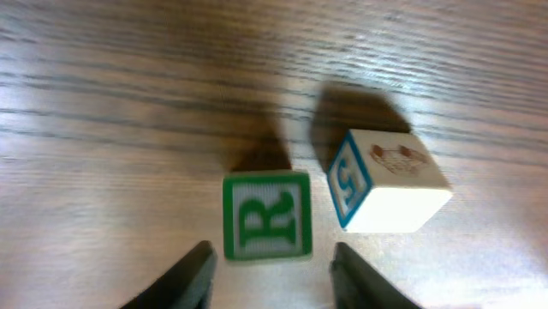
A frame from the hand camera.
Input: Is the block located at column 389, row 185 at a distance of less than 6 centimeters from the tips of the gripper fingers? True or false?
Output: True
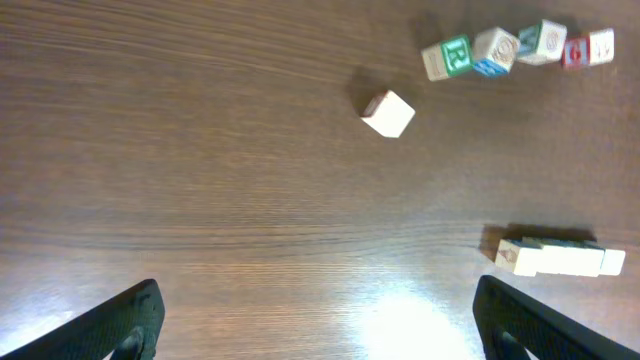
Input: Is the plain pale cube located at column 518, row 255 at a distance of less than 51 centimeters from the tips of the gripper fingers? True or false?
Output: True
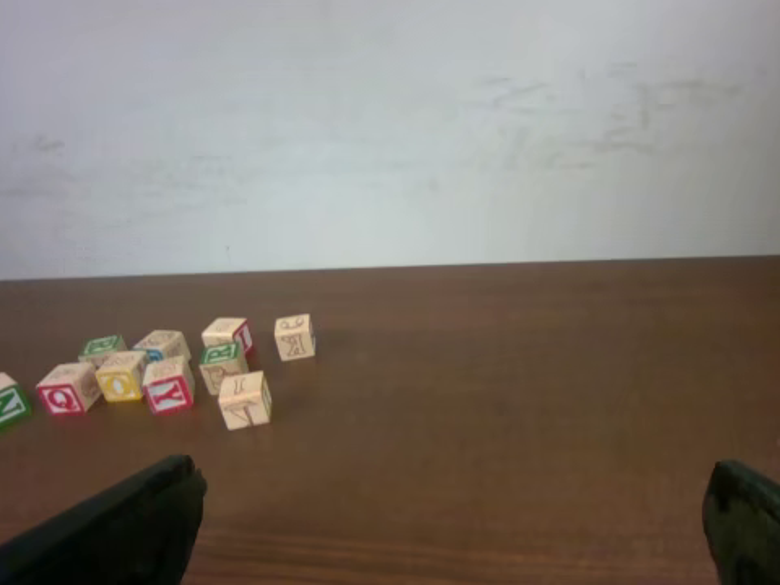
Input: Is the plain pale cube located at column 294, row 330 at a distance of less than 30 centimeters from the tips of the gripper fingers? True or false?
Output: False
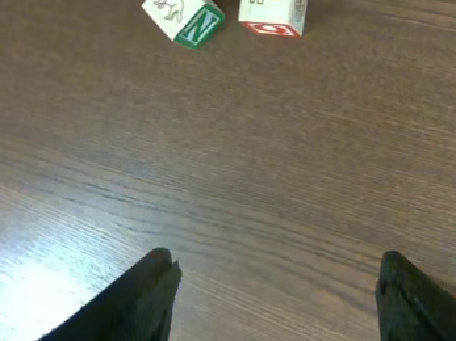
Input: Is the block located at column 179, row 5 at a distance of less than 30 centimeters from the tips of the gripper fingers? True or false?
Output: True
